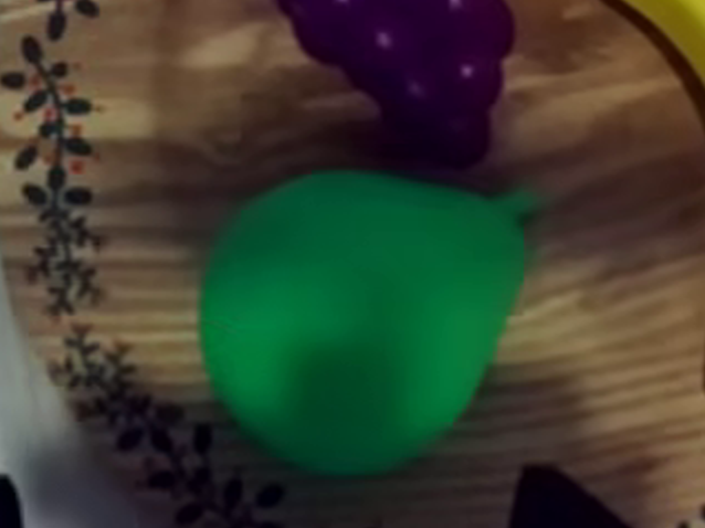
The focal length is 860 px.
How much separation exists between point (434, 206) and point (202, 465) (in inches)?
3.39

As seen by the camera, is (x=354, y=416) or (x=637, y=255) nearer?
(x=354, y=416)

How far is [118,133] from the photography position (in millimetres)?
214

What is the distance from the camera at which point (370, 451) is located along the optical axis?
6.84 inches

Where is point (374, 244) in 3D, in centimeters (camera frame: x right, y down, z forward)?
(0.4, -0.4, 16.8)

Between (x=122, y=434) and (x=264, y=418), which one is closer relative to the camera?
(x=264, y=418)

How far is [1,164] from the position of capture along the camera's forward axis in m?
0.210

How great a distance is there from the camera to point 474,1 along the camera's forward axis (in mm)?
188

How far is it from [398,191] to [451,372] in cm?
3.8

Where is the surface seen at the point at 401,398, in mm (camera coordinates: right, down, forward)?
(10, 27, 170)

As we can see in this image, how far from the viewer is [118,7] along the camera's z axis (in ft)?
0.712

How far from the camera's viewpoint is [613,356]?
21.6 cm

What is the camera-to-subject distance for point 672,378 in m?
0.216

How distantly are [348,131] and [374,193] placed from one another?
2.06 inches

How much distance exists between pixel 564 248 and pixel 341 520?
90 millimetres

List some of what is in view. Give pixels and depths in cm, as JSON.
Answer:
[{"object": "pear", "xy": [359, 317], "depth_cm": 16.6}]

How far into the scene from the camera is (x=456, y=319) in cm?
17.2
